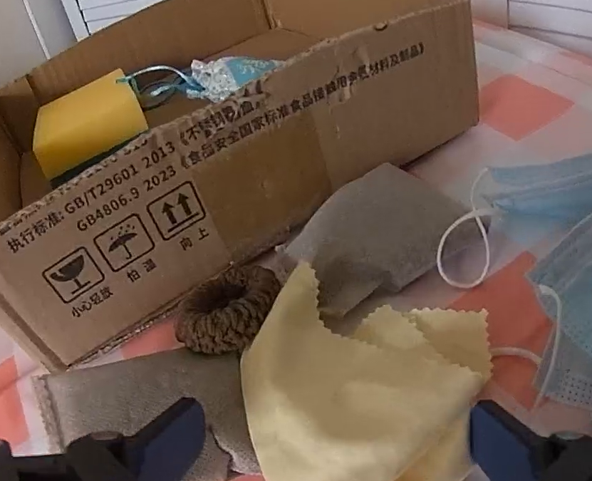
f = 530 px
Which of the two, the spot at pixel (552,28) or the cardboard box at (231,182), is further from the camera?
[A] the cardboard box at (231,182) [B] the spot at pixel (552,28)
[B] the spot at pixel (552,28)
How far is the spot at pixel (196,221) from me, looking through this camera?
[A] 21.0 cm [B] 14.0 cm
[A] 21.0 cm
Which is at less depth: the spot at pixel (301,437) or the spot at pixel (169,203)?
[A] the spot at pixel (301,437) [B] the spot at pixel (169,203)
[A] the spot at pixel (301,437)
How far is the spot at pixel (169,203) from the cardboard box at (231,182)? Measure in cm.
2.6 cm.
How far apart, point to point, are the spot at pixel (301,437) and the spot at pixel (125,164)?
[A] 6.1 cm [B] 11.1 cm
[B] 11.1 cm
